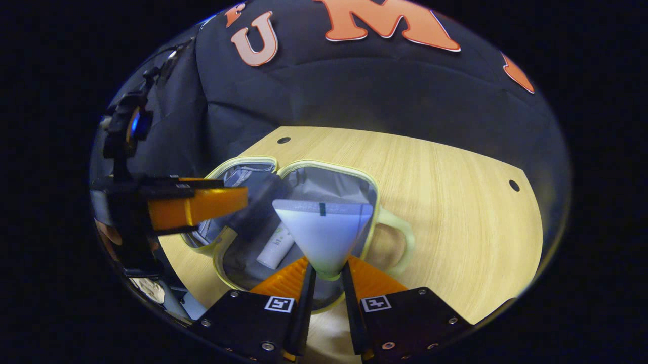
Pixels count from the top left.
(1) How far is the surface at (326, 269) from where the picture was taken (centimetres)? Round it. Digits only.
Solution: 11
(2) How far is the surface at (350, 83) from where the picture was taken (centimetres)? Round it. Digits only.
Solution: 40
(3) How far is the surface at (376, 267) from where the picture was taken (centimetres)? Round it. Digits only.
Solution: 24
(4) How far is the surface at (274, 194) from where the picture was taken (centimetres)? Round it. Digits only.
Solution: 33
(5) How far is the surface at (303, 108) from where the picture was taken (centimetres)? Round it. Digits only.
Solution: 59
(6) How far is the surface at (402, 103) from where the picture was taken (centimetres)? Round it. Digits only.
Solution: 39
